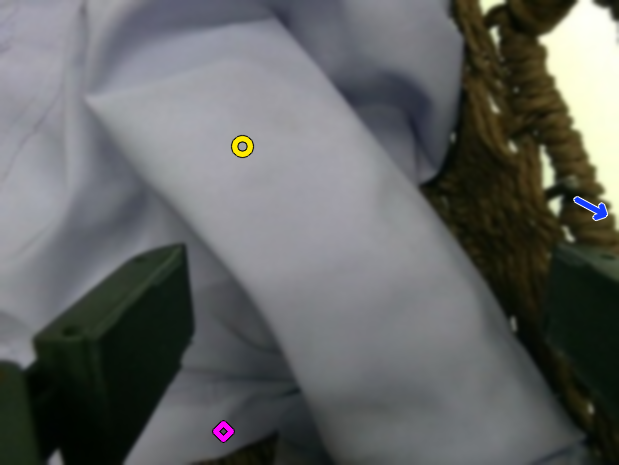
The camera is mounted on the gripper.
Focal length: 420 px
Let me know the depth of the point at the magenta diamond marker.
0.119 meters
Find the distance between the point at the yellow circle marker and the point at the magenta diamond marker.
0.082 meters
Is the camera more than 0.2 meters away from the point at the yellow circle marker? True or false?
false
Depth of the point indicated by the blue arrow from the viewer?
0.091 meters
